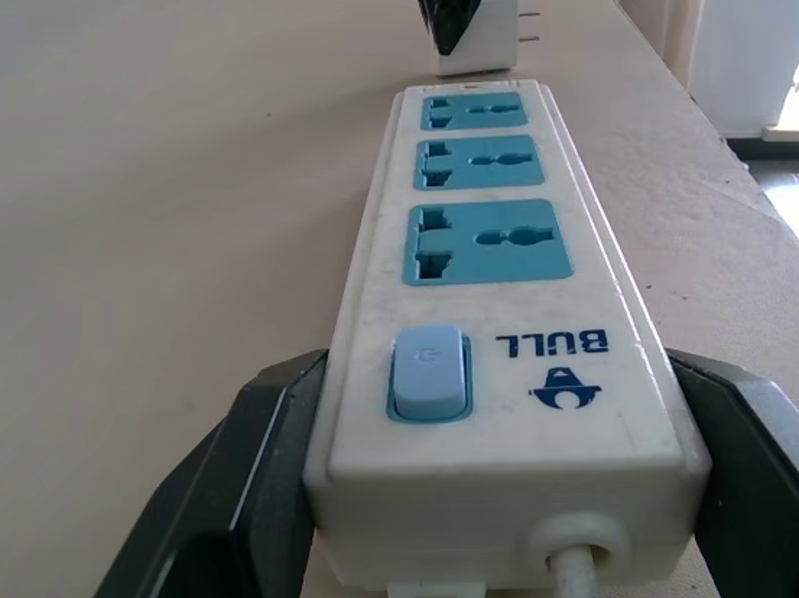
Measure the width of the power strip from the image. roughly 0.058 m
